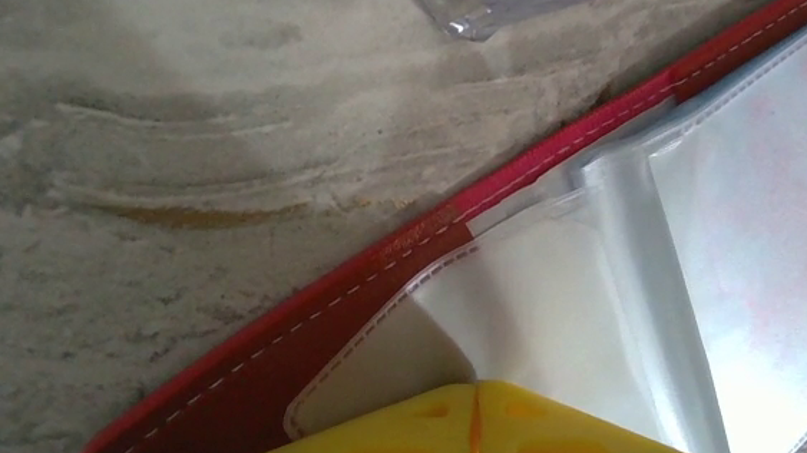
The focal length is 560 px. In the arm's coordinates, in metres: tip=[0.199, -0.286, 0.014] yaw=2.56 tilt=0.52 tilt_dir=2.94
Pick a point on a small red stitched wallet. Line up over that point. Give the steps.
Small red stitched wallet: pixel (632, 195)
Where the gripper would land: (462, 399)
Gap right in the picture: about 0.028 m
Gap up in the picture: about 0.034 m
Picture right, in the arm's axes = (cos(yaw), sin(yaw)) = (cos(2.56), sin(2.56)) = (-0.836, 0.549)
Picture up, in the arm's axes = (-sin(yaw), cos(yaw)) = (-0.549, -0.836)
Move = gap right * picture right + gap up * picture up = 0.028 * (-0.836, 0.549) + 0.034 * (-0.549, -0.836) = (-0.042, -0.013) m
New position = tip + move = (0.199, -0.286) + (-0.042, -0.013) = (0.157, -0.299) m
Distance to move = sqrt((-0.042)^2 + (-0.013)^2) = 0.044 m
Already lined up (within 0.02 m)? 0.044 >= 0.02, so no
